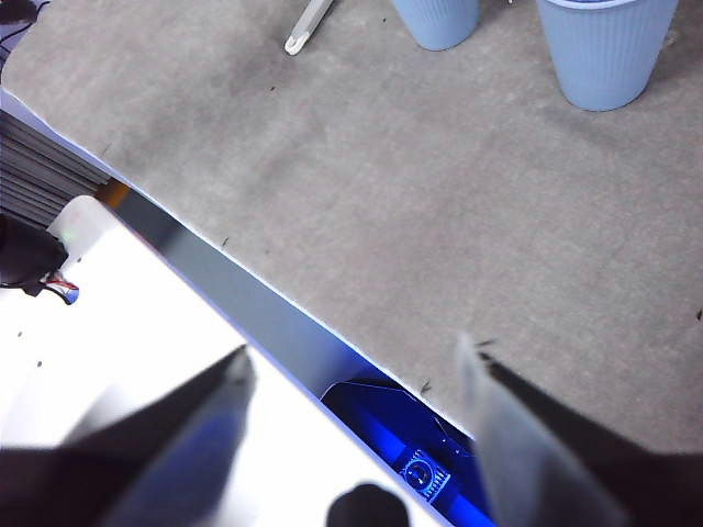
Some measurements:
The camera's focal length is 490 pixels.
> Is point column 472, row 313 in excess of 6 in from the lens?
Yes.
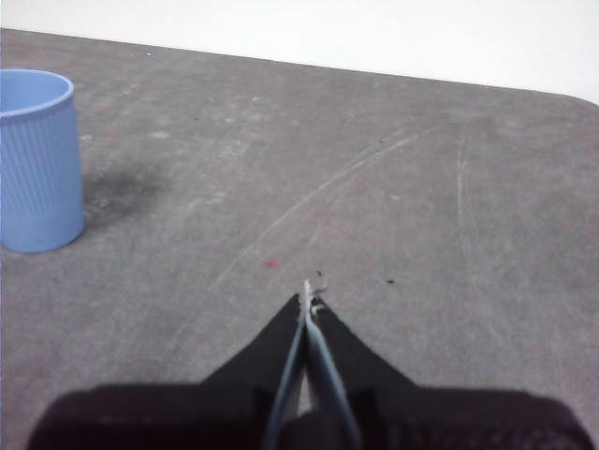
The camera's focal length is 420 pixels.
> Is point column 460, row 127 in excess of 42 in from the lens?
No.
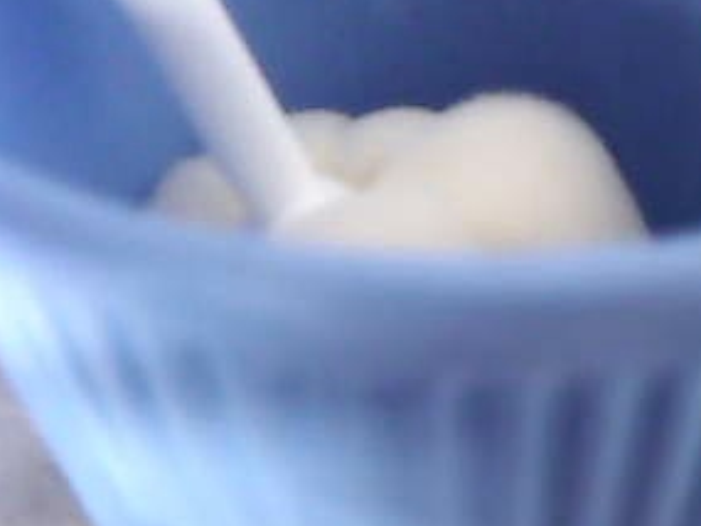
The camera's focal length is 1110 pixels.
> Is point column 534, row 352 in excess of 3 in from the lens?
No.
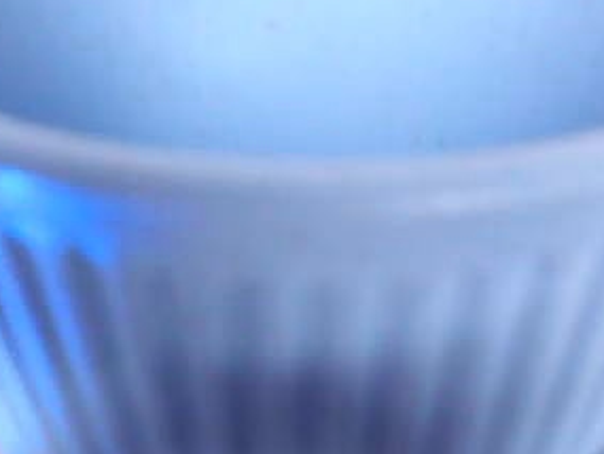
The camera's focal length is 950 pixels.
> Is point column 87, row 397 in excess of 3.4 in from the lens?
No.
